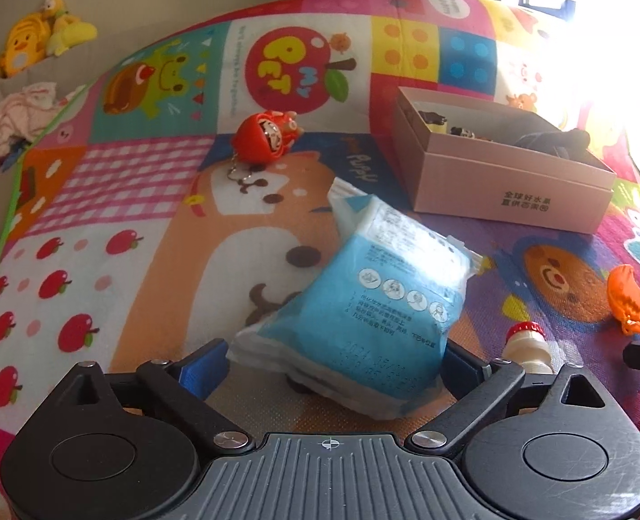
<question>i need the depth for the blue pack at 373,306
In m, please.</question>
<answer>about 0.124 m</answer>
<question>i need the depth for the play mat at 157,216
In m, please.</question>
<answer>about 0.257 m</answer>
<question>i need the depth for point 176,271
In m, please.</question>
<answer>about 0.207 m</answer>
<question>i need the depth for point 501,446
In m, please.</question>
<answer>about 0.052 m</answer>
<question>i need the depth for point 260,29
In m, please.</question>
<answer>about 0.379 m</answer>
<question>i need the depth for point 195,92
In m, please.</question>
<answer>about 0.385 m</answer>
